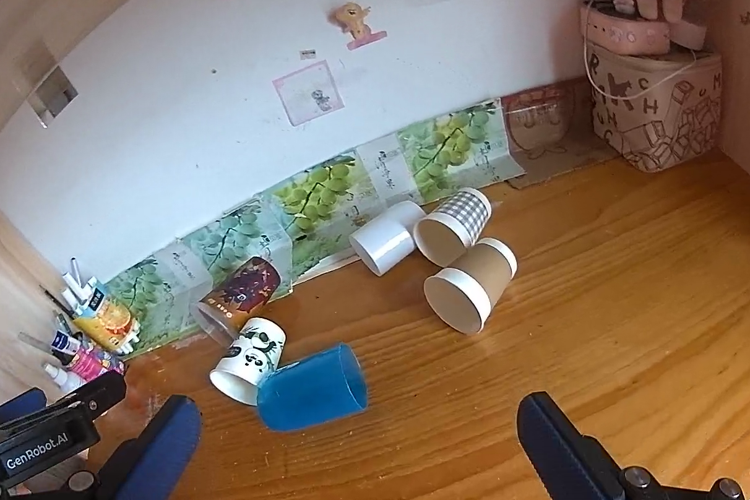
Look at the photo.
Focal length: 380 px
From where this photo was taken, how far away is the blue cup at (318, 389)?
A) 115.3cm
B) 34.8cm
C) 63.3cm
B)

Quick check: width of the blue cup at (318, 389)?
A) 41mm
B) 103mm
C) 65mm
C)

